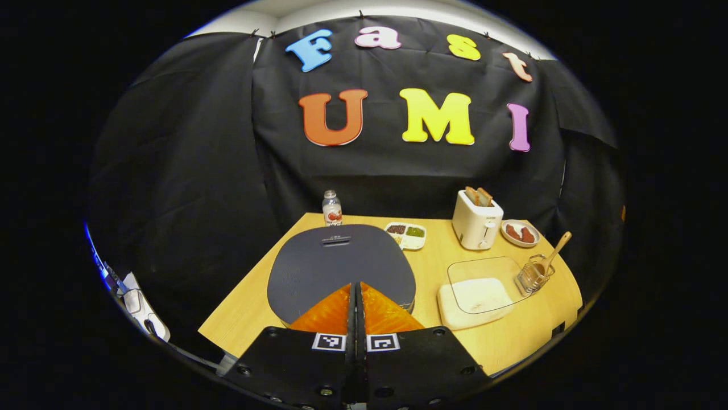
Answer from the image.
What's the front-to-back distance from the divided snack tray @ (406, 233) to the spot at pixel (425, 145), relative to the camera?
3.8 in.
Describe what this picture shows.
A fisheye view shows a gripper with orange fingers in front of a wooden table holding a dark rounded flat-topped object, a bottle, a divided tray of food, a white toaster with bread and other containers, with colorful letters reading "Fast UMI" on a black cloth behind.
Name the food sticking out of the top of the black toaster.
The toaster is white, not black, and slices of bread are sticking out of it.
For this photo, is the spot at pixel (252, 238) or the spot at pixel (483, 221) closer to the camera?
The spot at pixel (483, 221).
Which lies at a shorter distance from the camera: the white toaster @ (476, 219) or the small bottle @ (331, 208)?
The white toaster.
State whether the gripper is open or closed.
The gripper is closed, with its two orange fingers meeting in the middle.
